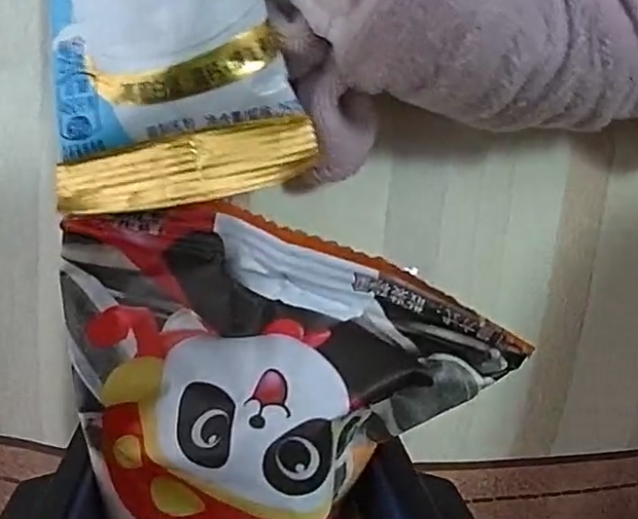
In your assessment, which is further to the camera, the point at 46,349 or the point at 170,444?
the point at 46,349

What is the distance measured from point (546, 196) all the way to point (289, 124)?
71mm

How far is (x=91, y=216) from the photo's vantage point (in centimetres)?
9.0

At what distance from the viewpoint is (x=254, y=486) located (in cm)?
8.9

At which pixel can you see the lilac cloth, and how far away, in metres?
(549, 16), 0.092 metres

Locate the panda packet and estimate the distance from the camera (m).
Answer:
[258,425], 0.088 m

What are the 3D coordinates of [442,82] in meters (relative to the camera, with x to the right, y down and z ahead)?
(0.022, -0.031, 0.101)

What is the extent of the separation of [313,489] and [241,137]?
0.058m

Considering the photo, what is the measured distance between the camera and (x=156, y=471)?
0.287 feet

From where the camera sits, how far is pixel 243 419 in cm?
8.8

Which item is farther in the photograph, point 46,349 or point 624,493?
point 624,493

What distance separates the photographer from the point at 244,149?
9.8 centimetres

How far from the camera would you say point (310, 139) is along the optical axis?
9.9 cm

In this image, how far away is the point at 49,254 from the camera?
0.400ft

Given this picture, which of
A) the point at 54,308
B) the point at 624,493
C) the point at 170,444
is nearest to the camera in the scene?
the point at 170,444

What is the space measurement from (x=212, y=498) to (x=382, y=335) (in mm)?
37

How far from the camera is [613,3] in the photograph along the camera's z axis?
9.2 cm

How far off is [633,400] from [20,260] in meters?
0.167

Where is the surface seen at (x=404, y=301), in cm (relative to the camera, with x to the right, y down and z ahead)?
(1.4, 0.7, 9.6)
